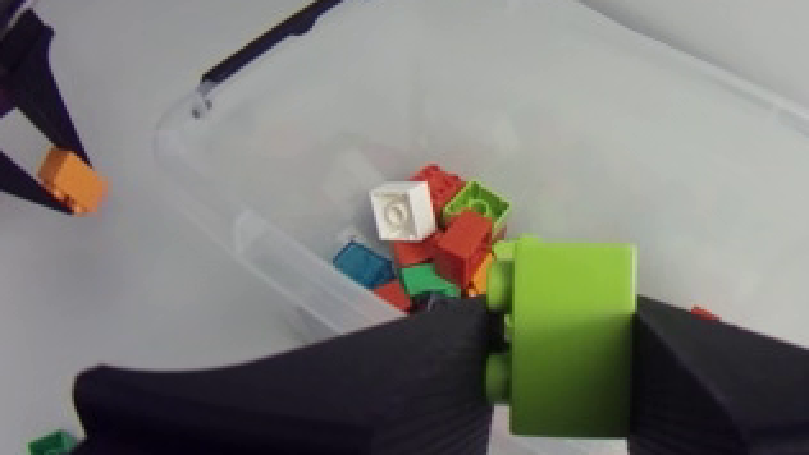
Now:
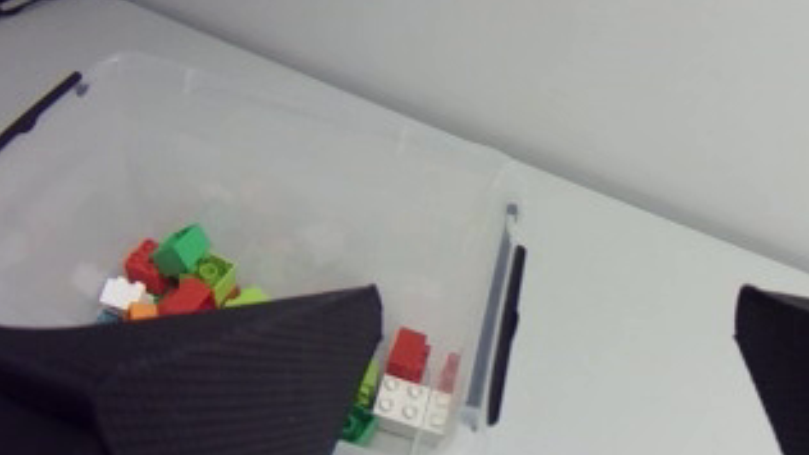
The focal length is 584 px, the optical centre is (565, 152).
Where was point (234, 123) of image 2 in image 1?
[563, 56]
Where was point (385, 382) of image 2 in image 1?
hidden
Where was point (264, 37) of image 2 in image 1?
out of view
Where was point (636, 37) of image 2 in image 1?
out of view
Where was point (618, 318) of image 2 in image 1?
out of view
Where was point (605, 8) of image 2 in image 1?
out of view
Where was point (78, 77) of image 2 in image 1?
out of view
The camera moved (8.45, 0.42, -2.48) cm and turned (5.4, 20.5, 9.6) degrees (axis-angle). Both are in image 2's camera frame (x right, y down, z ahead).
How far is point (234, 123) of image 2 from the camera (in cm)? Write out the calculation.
Same point in image 1: (563, 56)
Lens distortion: too large to triangulate
Depth by eye ≈ 30.5 cm
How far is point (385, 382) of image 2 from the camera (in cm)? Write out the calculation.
Same point in image 1: hidden, so can't triangulate
Depth by eye ≈ 33.9 cm
